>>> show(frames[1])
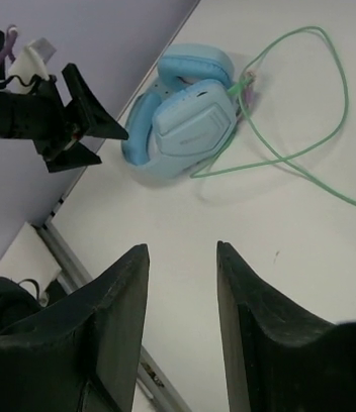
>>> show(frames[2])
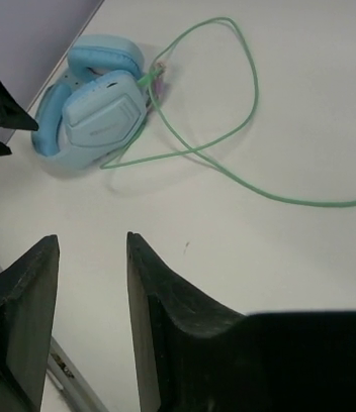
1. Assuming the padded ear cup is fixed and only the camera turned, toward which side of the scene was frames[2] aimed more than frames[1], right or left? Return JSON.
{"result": "right"}
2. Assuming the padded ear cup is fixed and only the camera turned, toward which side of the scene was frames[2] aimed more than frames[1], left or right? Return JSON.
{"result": "right"}
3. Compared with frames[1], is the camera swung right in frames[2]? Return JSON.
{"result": "yes"}
